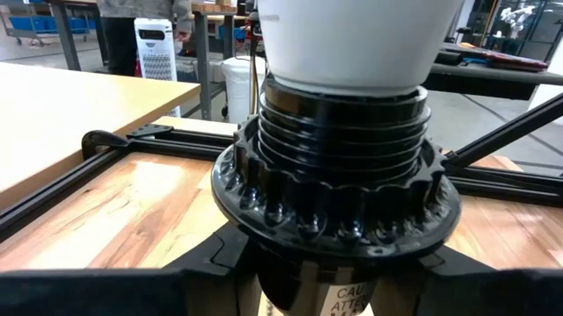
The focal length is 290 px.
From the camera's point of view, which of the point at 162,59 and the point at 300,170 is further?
the point at 162,59

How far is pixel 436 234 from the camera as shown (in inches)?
2.37

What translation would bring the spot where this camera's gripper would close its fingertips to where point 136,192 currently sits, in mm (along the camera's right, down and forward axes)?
(-216, 26, 286)

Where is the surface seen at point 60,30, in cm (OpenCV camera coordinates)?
(-169.3, -98.8, 213.4)

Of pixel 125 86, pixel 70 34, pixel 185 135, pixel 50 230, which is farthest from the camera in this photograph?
pixel 70 34

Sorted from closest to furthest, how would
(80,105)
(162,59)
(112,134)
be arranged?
(112,134) < (80,105) < (162,59)

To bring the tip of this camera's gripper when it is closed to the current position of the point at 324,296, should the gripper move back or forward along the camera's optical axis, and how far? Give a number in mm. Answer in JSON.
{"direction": "back", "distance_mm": 43}

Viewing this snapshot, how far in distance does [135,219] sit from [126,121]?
335 millimetres

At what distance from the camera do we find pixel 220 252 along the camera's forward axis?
65 mm

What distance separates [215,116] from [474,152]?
2.336 m

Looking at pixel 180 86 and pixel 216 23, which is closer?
pixel 180 86

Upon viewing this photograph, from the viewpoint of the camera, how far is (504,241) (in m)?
0.359

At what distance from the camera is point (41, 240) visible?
1.004 ft

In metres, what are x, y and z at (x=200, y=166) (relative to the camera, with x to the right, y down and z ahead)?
(-0.139, 0.010, 0.473)

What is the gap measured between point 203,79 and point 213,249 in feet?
7.612

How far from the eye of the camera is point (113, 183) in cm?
41.1

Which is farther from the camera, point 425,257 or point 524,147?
point 524,147

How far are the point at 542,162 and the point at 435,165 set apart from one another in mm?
2920

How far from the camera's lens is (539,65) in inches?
26.45

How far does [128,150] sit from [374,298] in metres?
0.506

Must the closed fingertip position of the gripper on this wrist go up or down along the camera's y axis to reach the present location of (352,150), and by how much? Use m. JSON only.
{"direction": "up", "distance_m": 0.021}

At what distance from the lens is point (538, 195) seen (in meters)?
0.441

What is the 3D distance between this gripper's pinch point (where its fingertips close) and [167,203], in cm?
31.8

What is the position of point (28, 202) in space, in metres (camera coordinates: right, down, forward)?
(-0.313, 0.051, 0.345)

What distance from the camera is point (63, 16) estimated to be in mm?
2092

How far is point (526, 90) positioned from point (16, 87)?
131.1cm

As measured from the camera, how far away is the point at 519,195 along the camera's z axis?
1.463 ft
